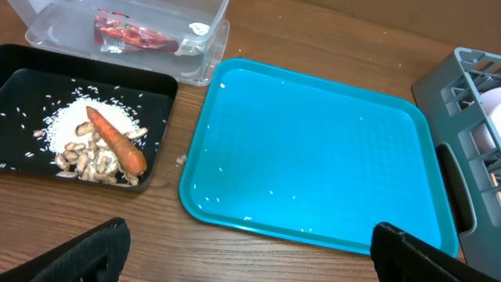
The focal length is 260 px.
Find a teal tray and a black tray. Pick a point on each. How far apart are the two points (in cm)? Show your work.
Teal tray: at (311, 164), depth ≈ 40.4 cm
Black tray: at (39, 71), depth ≈ 39.7 cm
Offset across the image ≈ 45.5 cm
Depth offset = 40.4 - 39.7 = 0.7 cm
Straight-line distance = √(offset across the image² + depth offset²) = √(45.5² + 0.7²) = 45.5 cm
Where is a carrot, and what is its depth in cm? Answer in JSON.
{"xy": [129, 155], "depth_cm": 32.7}
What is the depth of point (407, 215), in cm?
39.3
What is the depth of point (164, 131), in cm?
36.2
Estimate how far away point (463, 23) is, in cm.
61.7
